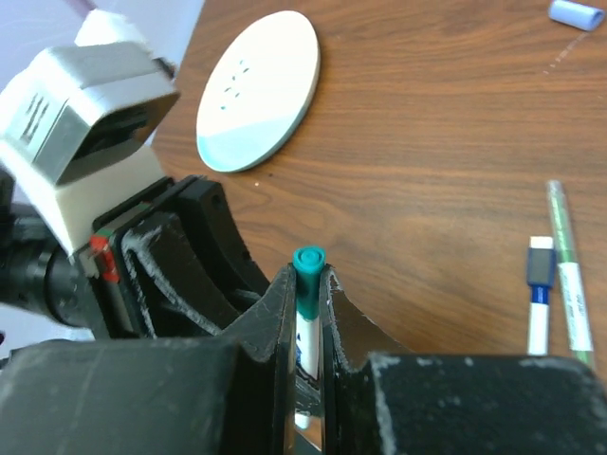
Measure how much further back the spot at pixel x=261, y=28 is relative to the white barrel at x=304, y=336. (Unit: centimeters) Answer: 32.5 cm
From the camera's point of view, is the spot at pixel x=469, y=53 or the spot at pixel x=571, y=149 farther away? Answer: the spot at pixel x=469, y=53
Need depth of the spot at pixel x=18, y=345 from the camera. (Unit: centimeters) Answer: 59.0 cm
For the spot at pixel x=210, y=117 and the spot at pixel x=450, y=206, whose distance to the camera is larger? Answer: the spot at pixel x=210, y=117
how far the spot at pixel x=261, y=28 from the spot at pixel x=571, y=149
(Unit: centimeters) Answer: 39.2 cm
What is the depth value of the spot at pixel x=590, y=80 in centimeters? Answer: 23.4 cm
